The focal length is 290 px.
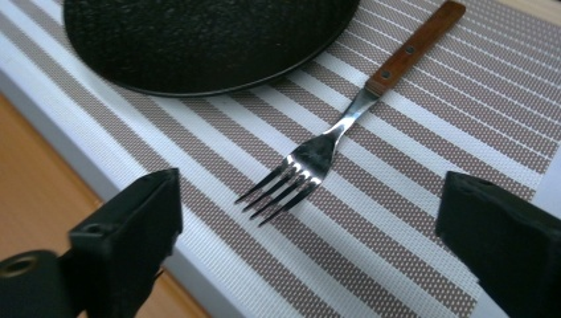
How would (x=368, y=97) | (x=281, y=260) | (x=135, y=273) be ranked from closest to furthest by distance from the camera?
(x=135, y=273) → (x=281, y=260) → (x=368, y=97)

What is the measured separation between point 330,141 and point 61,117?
17.6cm

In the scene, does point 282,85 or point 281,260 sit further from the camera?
point 282,85

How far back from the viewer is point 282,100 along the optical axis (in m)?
0.19

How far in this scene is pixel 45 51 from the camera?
21.4 cm

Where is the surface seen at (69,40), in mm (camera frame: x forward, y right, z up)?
(185, -136, 77)

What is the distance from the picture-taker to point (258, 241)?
0.492 feet

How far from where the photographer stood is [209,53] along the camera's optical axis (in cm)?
19.1

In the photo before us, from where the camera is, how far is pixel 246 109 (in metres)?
0.18

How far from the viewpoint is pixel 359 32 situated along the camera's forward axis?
206mm

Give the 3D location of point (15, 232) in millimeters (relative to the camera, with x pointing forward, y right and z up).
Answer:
(155, -144, -40)

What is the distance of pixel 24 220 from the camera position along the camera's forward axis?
158 mm

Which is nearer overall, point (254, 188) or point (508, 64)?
point (254, 188)

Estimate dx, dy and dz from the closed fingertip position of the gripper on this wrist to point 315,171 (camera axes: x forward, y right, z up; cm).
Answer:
(5.1, 1.1, -0.1)

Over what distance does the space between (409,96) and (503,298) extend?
13.8 centimetres

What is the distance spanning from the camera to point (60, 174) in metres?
0.17

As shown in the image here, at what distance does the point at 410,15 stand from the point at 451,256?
0.17 meters

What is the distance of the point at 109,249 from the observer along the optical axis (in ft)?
0.19

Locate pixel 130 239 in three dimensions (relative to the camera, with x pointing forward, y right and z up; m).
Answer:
(0.064, -0.033, -0.018)

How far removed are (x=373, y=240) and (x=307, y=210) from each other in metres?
0.04

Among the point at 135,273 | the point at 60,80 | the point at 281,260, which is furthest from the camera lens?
the point at 60,80

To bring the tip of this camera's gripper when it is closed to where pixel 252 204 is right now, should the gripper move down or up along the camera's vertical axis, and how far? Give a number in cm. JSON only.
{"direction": "down", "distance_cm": 1.9}

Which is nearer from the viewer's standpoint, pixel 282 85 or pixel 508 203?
pixel 508 203

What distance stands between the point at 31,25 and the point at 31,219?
6.48 inches

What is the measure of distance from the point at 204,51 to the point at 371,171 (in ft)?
0.44

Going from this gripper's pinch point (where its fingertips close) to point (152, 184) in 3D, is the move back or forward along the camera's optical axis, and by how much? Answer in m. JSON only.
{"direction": "back", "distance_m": 0.035}

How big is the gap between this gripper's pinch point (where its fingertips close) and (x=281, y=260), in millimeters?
57
